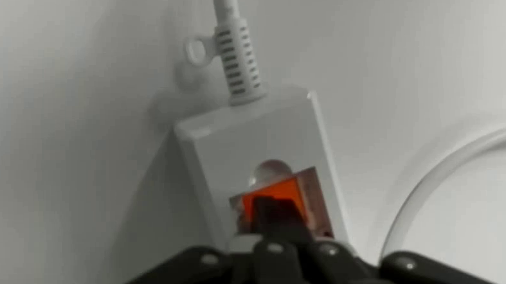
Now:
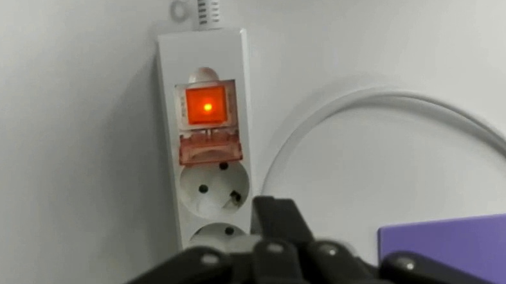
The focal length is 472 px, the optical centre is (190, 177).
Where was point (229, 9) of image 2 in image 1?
[265, 63]
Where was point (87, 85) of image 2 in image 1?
[83, 211]
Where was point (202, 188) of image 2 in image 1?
out of view
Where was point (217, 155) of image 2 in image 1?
hidden
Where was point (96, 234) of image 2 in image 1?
out of view
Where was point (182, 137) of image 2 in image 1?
hidden
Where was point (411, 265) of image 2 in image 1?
on the gripper
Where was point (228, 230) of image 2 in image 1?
out of view
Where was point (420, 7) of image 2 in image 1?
out of view
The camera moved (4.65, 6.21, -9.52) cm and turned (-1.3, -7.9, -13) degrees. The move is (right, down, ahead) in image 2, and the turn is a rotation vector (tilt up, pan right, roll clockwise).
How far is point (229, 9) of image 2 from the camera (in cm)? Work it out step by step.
Match in image 1: (265, 63)
Lens distortion: small
With the camera's turn undone = (265, 63) rotated by (1.3, 7.9, 13) degrees = (360, 76)
Disparity in x = 360 - 229 = 131 px
Pixels from centre = 360 - 190 = 170 px
Depth = (focal length * move right - pixels from centre * move ahead) / disparity = (472 * 4.65 - 170 * (-9.52)) / 131 = (2194.8 - (-1618.4)) / 131 = 3813.2 / 131 = 29.1 cm
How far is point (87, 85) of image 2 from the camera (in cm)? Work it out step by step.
Match in image 1: (83, 211)
Lens distortion: small
With the camera's turn undone = (83, 211) rotated by (1.3, 7.9, 13) degrees = (146, 183)
Disparity in y = 183 - 85 = 98 px
Pixels from centre = 183 - 177 = 6 px
Depth = (focal length * move down - pixels from centre * move ahead) / disparity = (472 * 6.21 - 6 * (-9.52)) / 98 = (2931.12 - (-57.12)) / 98 = 2988.24 / 98 = 30.5 cm
